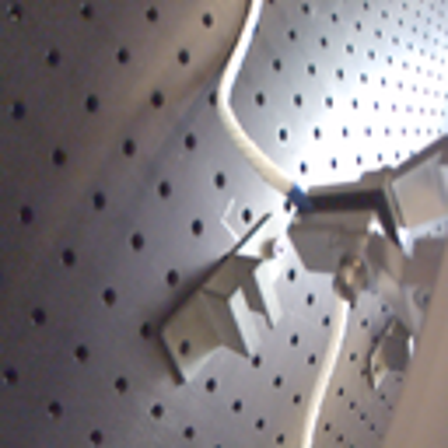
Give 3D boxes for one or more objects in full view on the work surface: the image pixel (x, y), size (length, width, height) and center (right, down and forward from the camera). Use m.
grey metal bracket: [218, 313], [0.099, 0.031, 0.029], [0.013, 0.029, 0.204] m

